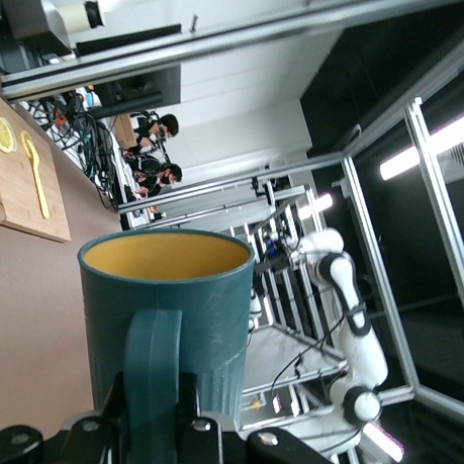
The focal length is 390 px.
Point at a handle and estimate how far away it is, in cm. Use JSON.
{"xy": [151, 368], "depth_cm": 12.0}
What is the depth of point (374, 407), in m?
1.120
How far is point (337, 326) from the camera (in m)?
1.188
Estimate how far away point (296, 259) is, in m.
1.187
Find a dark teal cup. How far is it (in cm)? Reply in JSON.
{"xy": [167, 292], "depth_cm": 13.3}
